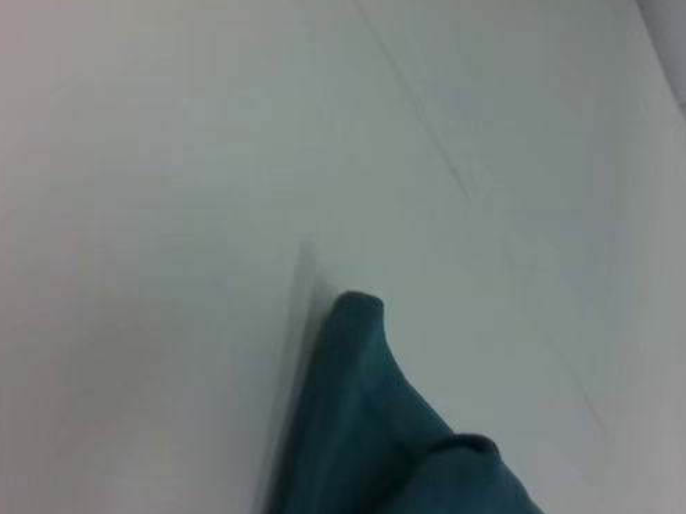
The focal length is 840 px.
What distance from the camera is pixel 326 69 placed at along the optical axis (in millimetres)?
292

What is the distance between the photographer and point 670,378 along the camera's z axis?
2.063ft

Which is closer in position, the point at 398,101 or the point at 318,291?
the point at 318,291

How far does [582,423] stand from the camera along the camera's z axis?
1.423 ft

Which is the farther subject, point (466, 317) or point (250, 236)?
point (466, 317)

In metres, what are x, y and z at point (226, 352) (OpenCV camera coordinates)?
(-0.029, 0.024, 0.209)

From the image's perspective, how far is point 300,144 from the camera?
26.4 centimetres

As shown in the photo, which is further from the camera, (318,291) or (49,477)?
(318,291)

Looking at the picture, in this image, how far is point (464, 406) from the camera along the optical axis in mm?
319

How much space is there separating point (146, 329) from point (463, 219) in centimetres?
20.4

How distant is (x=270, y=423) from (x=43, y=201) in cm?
8.3

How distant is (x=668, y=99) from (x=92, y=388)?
86.4cm

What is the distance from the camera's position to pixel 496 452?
247mm

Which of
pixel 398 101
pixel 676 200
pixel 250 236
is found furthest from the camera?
pixel 676 200

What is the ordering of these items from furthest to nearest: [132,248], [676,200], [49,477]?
[676,200], [132,248], [49,477]

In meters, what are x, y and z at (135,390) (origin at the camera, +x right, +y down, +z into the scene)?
(-0.045, 0.029, 0.180)

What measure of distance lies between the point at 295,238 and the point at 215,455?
76 mm

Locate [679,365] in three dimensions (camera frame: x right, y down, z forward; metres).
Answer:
(0.260, 0.084, 0.670)

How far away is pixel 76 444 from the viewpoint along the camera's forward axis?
0.535 ft

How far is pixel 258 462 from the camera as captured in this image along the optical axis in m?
0.209

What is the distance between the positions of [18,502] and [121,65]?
0.105 metres

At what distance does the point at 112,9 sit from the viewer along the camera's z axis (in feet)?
0.673

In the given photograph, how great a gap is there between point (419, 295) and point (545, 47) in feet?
0.981
